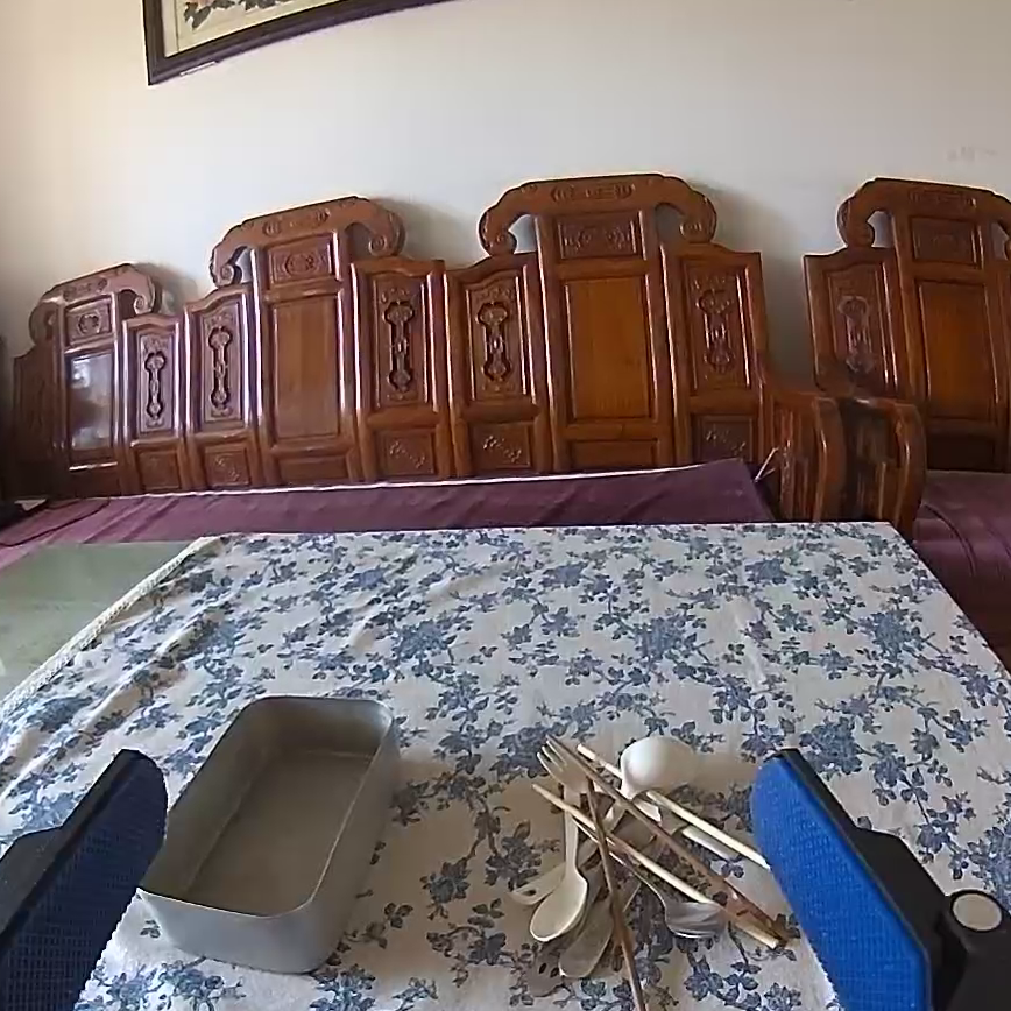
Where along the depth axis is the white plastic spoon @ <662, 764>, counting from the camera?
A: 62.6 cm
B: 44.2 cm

B

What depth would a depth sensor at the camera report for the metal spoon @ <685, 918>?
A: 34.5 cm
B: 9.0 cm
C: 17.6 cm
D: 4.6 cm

A

